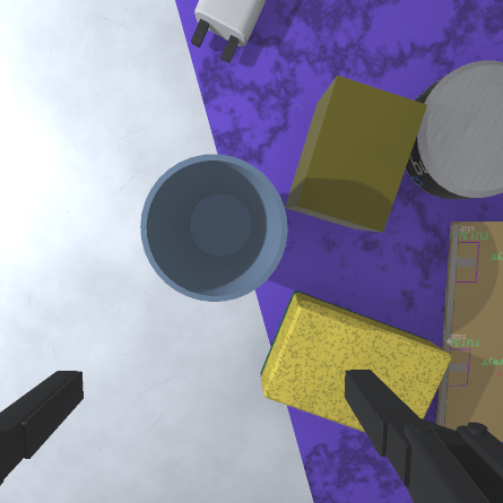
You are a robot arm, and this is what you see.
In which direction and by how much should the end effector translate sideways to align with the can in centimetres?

16 centimeters right

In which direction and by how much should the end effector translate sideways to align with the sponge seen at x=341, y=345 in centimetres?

8 centimeters right

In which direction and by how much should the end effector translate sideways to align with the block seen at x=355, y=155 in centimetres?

8 centimeters right

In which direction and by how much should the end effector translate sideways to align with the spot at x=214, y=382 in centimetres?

1 centimeter left

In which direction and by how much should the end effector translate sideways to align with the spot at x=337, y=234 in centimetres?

8 centimeters right

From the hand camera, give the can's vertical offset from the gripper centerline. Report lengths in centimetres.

12 centimeters up

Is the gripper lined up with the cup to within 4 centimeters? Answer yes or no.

No

